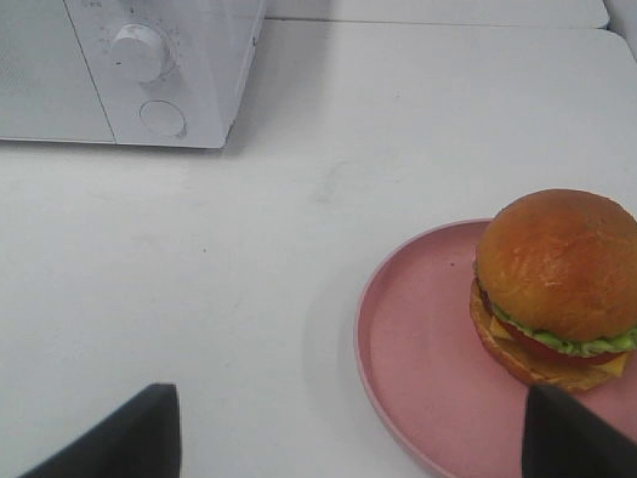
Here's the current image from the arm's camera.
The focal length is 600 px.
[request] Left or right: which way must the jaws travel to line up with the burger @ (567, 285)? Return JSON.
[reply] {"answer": "right"}
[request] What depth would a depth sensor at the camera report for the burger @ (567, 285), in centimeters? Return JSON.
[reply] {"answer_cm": 33.4}
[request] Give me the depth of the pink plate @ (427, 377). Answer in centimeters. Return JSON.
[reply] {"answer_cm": 39.1}
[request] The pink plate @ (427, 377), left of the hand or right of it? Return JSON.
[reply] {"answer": "right"}
